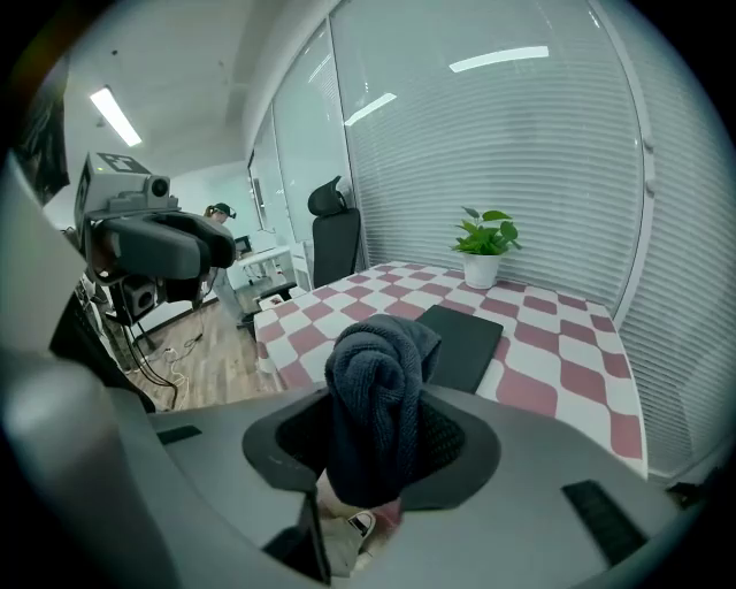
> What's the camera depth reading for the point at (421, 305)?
39.8 centimetres
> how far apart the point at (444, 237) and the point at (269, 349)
65.3 centimetres
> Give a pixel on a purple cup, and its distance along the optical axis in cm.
no purple cup in this image
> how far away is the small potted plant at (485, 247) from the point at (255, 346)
191.4 centimetres
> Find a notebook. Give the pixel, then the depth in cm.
(460, 339), 25.8 centimetres
